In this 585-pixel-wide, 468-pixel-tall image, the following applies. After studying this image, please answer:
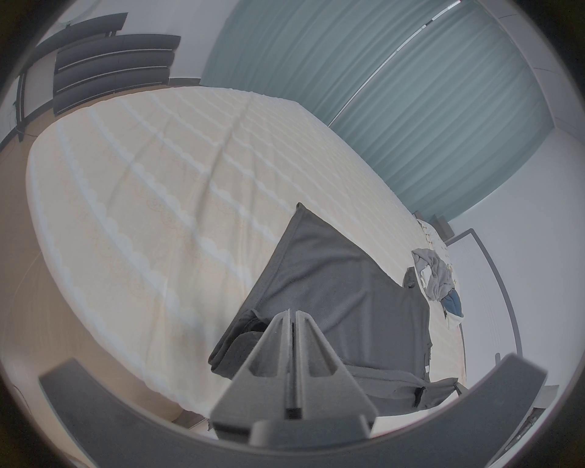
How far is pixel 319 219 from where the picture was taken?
31.6cm

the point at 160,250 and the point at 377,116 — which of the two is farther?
the point at 377,116

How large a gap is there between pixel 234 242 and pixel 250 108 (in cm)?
53.5

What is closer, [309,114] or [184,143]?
[184,143]

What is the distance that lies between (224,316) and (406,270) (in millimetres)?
597

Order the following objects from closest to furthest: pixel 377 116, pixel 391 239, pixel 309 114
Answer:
pixel 391 239 < pixel 309 114 < pixel 377 116

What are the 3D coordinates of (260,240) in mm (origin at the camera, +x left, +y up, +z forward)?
(44, -9, 223)

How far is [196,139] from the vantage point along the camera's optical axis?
0.249 metres

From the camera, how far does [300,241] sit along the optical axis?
0.257 meters

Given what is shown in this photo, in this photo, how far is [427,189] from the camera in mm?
1307

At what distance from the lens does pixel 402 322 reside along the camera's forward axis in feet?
1.022

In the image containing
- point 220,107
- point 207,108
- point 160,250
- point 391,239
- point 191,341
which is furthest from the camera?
point 391,239

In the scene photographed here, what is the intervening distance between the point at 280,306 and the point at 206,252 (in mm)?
110

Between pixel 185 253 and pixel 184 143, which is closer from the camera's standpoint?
pixel 185 253

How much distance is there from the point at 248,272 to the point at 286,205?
15.1cm

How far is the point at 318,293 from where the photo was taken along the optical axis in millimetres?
226

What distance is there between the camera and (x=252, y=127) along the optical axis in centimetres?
39.0

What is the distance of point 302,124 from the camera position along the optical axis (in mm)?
668

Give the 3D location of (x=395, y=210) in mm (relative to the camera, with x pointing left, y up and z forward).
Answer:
(-612, 135, 820)

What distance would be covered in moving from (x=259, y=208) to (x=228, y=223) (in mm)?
63

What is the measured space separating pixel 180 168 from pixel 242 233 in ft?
0.468

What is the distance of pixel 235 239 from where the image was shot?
0.199 metres

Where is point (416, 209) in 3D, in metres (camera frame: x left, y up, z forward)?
(-1.415, 0.282, 1.490)
